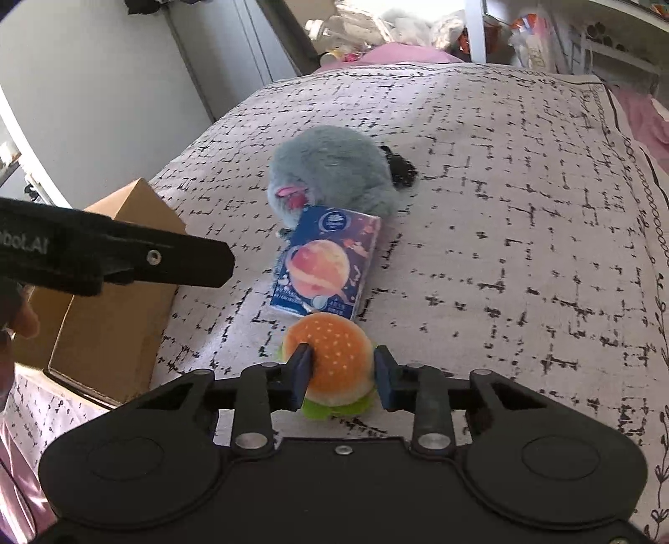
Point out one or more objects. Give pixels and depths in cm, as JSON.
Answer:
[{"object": "grey furry plush", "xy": [334, 169], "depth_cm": 20.0}, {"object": "open cardboard box", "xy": [112, 293], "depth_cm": 19.7}, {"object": "blue tissue pack", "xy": [328, 261], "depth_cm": 19.0}, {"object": "small plush burger", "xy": [334, 356], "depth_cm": 12.1}]

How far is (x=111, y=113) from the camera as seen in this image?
0.970 m

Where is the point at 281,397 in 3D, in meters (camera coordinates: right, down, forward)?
(-0.019, 0.037, 0.087)

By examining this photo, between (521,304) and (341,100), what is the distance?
44.5 cm

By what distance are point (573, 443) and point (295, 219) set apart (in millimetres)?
218

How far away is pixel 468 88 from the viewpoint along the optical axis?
1.300 feet

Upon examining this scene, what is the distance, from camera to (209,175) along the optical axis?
1.370ft

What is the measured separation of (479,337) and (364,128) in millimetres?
313

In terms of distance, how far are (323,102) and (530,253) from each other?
43.1 cm

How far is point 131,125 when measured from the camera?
109.5 centimetres

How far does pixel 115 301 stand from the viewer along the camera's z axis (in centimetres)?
19.8

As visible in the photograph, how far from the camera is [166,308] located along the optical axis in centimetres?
25.8

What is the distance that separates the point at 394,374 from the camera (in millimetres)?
97

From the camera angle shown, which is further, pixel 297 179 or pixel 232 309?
pixel 232 309

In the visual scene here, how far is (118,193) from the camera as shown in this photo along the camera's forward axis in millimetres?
252

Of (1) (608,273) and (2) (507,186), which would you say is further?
(2) (507,186)

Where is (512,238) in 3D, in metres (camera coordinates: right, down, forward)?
(0.125, -0.028, 0.207)

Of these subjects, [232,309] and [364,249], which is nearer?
[364,249]
